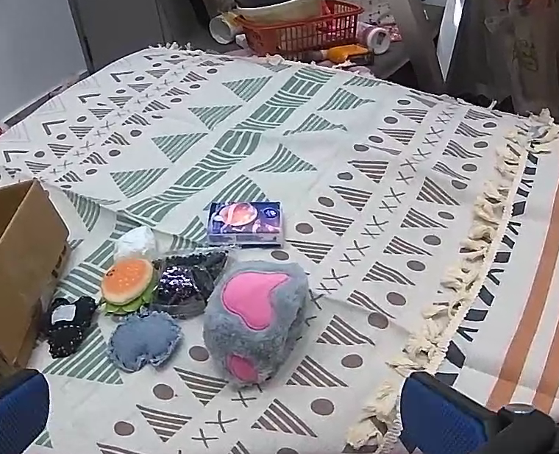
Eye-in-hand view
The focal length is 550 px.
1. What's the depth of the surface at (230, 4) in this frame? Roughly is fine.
41 inches
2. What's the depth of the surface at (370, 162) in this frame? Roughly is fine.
24 inches
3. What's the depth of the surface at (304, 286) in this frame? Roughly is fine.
16 inches
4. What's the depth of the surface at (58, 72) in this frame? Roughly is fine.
73 inches
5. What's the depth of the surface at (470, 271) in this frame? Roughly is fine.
19 inches
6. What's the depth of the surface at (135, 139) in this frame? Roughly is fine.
29 inches
